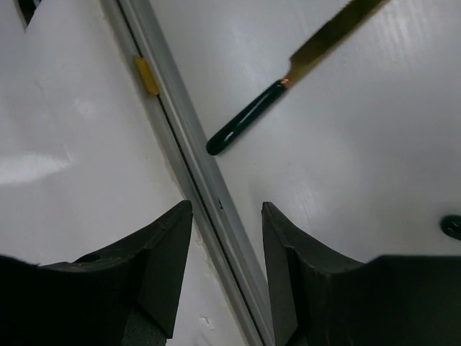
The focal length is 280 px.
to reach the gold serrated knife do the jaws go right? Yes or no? yes
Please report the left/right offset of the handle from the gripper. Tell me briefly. Approximately 0.3 centimeters to the right.
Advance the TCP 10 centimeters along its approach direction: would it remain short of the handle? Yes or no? no
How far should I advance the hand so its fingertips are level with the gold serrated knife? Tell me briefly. The gold serrated knife: 8.7 centimeters.
